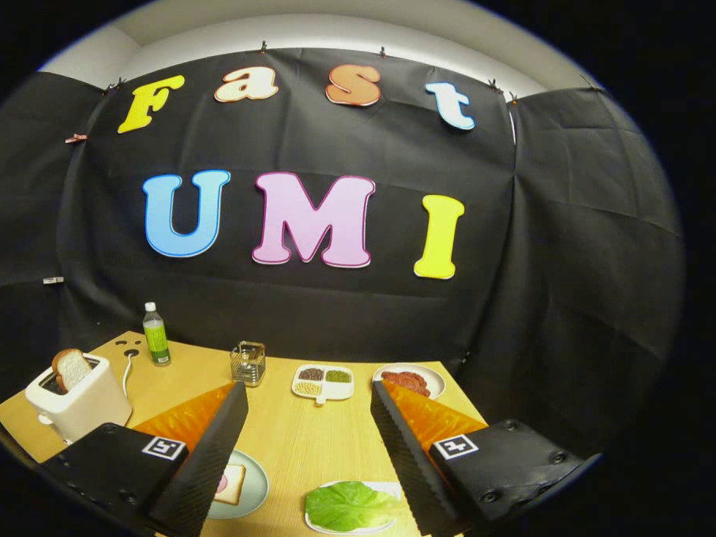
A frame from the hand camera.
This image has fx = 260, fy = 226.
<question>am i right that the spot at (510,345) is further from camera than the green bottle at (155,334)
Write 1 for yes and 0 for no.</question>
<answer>1</answer>
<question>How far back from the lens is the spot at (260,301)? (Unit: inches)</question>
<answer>30.2 in</answer>
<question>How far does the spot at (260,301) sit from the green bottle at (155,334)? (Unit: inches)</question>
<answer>13.8 in</answer>
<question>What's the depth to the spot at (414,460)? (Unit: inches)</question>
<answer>2.6 in</answer>
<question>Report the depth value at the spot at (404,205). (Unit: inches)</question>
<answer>31.5 in</answer>
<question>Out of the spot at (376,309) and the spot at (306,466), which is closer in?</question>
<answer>the spot at (306,466)</answer>
